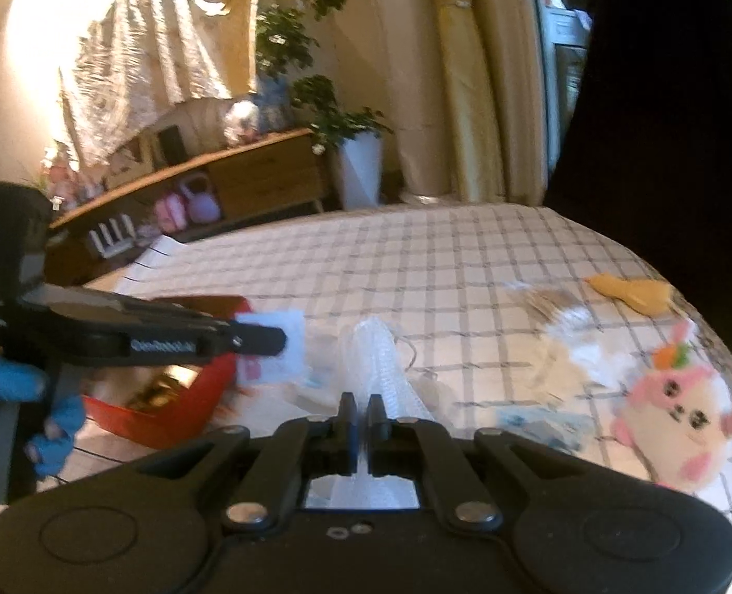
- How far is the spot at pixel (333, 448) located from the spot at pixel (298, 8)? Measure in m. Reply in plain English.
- As the crow flies, the spot at pixel (333, 448) to the spot at pixel (298, 8) is 1.89 metres.
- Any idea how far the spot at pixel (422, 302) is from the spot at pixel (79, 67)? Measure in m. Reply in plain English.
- The distance from the spot at pixel (422, 302) to the spot at pixel (79, 67) is 2.04 metres.
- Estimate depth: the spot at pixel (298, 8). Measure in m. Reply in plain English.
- In camera coordinates, the spot at pixel (298, 8) has a depth of 1.38 metres.
